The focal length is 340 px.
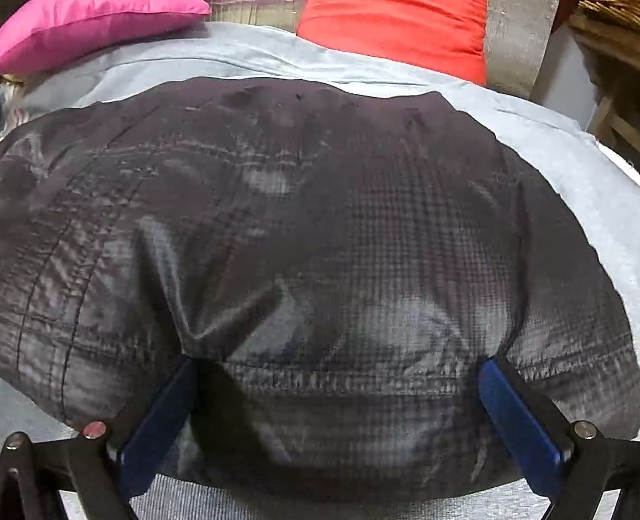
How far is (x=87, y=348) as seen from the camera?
0.089 m

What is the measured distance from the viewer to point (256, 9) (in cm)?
70.0

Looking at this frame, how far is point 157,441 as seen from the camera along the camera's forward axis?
6.9 cm

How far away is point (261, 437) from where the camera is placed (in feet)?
0.302

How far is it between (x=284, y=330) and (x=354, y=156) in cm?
9.0

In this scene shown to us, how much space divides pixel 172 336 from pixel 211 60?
15.65 inches

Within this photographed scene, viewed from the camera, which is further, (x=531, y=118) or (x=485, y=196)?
(x=531, y=118)

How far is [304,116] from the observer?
6.91 inches

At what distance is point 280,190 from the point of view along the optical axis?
13.6 cm

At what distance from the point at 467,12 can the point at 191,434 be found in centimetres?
72.8

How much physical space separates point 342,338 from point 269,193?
0.221 feet

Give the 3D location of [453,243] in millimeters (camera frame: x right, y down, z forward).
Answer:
(49, -6, 119)

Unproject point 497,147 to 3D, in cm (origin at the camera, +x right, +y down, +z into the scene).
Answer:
(11.9, -7.7, 19.7)

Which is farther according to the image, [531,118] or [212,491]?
[531,118]

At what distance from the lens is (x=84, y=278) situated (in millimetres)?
99

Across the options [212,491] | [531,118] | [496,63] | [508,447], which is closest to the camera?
[508,447]

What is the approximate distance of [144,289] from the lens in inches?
4.09

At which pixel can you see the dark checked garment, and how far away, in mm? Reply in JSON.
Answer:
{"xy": [287, 268], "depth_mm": 110}
